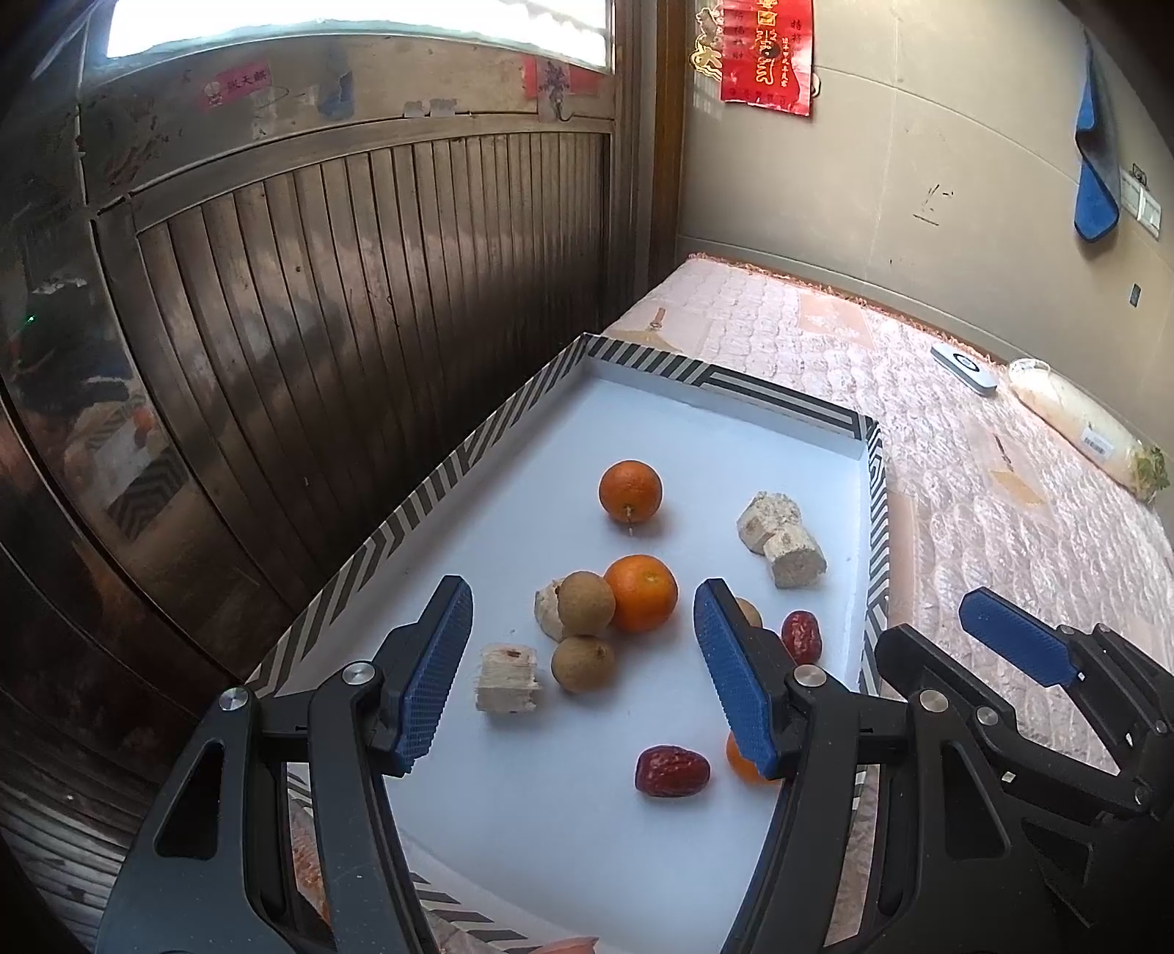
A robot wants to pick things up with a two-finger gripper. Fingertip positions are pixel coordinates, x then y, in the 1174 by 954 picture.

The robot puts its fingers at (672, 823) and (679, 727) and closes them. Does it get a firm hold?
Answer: Yes

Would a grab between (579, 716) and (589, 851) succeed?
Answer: No

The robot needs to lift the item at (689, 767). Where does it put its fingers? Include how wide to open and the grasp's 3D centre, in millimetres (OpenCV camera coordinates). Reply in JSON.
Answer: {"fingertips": [[668, 724], [670, 825]], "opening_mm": 43, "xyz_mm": [34, 112, 144]}

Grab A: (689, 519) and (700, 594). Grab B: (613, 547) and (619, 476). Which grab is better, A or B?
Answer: B

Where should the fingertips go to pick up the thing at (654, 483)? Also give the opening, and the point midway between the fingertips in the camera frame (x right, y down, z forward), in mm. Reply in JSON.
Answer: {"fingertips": [[565, 484], [693, 539]], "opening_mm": 77, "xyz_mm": [24, 16, 237]}

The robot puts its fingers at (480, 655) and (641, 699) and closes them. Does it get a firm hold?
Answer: No

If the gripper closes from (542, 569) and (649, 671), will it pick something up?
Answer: Yes

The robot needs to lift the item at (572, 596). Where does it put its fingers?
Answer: [[547, 558], [608, 729]]

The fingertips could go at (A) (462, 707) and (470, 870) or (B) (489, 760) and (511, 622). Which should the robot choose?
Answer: B

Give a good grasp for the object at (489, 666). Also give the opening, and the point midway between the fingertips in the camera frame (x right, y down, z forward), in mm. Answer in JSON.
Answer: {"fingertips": [[497, 618], [533, 767]], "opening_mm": 69, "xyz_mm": [-27, 84, 168]}

